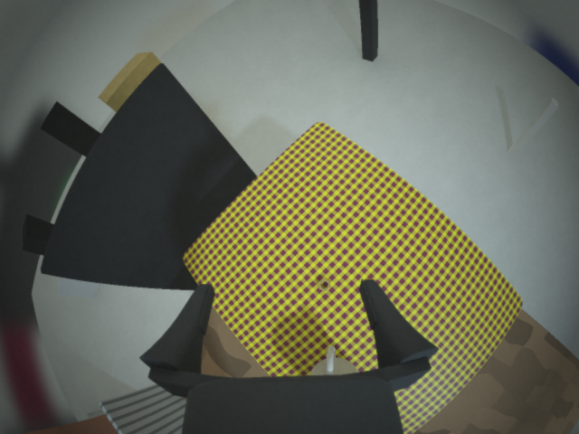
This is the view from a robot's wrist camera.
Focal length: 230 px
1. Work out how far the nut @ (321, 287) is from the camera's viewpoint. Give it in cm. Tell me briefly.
The distance between the lens and the nut @ (321, 287) is 36.6cm.
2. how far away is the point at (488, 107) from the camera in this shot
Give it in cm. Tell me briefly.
From where the picture was taken, the point at (488, 107) is about 128.2cm away.
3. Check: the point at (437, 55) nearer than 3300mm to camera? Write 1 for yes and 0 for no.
1
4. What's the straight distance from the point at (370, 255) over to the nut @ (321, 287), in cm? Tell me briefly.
The nut @ (321, 287) lies at a distance from the point at (370, 255) of about 10.1cm.
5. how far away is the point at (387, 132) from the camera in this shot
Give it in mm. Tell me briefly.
The estimated depth of the point at (387, 132) from the camera is 1449mm.
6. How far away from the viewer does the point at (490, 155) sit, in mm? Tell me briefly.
The estimated depth of the point at (490, 155) from the camera is 1190mm.
